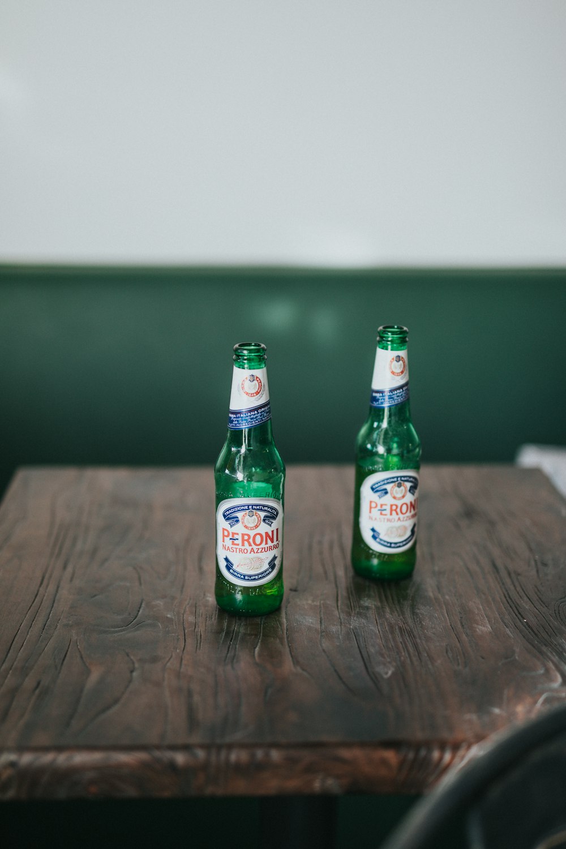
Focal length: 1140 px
Width-wise, the white oval bottle label near <249, 540> comes in at 56 millimeters.
Width-wise, the white neck foil label near <249, 398> comes in at 32 millimeters.
A ruler laid along the white neck foil label near <249, 398> would read about 49 millimeters.
Between the white neck foil label near <249, 398> and the white oval bottle label near <249, 540>, the distance is 121 millimeters.
From where the picture was taken, the white oval bottle label near <249, 540> is about 968 millimeters away.
